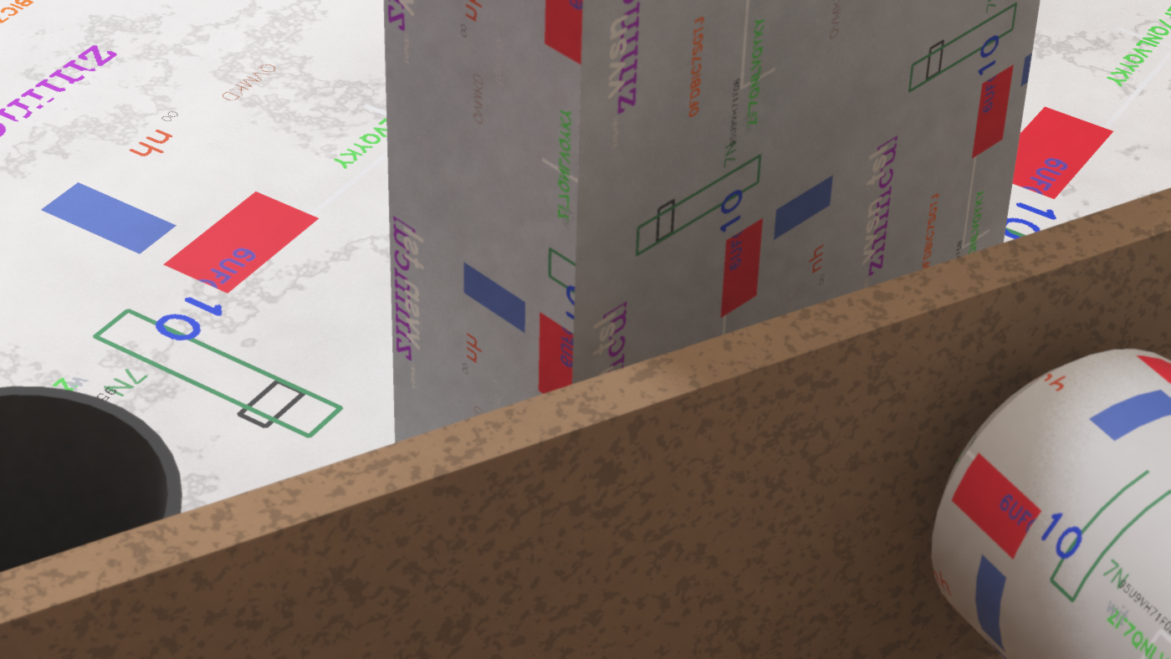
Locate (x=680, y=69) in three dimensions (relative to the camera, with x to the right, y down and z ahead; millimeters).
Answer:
(21, -58, 616)

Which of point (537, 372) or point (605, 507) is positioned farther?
point (537, 372)

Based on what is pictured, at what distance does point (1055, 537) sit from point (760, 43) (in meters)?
0.136

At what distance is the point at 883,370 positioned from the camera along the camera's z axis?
0.602m

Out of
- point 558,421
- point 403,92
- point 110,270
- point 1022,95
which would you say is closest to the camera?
point 558,421

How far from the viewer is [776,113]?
653 mm

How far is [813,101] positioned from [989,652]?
0.143 m

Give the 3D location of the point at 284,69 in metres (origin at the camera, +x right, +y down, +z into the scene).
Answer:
(-0.096, -0.083, 0.878)

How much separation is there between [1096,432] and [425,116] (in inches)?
6.71

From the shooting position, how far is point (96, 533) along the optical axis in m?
0.624

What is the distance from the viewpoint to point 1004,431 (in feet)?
1.958

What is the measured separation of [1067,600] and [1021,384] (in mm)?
72

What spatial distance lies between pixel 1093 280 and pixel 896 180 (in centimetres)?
10.0

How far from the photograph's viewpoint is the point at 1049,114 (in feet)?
2.851

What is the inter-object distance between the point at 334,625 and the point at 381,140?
30.9 centimetres

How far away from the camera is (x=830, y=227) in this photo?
69.7cm

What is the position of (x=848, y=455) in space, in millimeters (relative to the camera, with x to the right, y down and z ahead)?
(58, 28, 614)

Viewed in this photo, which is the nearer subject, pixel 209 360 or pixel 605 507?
pixel 605 507

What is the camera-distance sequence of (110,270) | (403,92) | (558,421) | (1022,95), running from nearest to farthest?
1. (558,421)
2. (403,92)
3. (1022,95)
4. (110,270)

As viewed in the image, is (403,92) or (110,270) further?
(110,270)

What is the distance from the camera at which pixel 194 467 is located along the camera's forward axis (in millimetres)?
732

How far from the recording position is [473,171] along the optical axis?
63.5cm

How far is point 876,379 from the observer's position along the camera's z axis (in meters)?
0.603
